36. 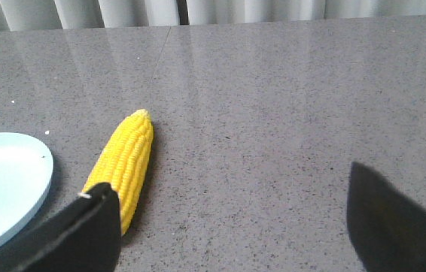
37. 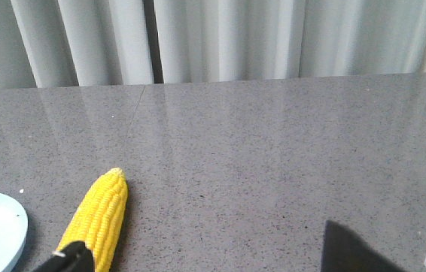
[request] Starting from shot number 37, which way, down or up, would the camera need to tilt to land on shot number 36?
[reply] Down.
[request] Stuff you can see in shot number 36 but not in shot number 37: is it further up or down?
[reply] Down.
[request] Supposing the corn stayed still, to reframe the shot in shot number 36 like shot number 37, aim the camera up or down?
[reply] Up.
